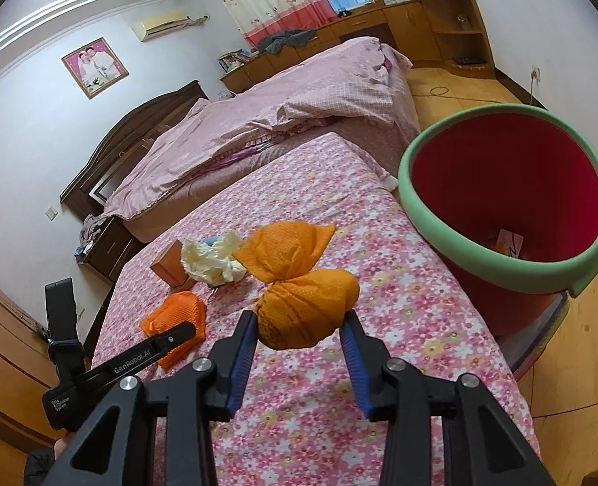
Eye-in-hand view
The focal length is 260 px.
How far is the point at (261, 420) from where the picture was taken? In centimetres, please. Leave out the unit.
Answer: 15.5
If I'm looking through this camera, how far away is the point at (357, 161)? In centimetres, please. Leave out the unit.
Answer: 31.6
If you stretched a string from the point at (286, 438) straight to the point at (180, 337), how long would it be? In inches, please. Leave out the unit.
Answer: 5.3
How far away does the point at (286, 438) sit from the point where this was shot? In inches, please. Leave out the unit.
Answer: 5.4
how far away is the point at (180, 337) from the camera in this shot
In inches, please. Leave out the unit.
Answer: 8.3
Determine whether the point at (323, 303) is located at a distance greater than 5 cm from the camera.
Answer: Yes
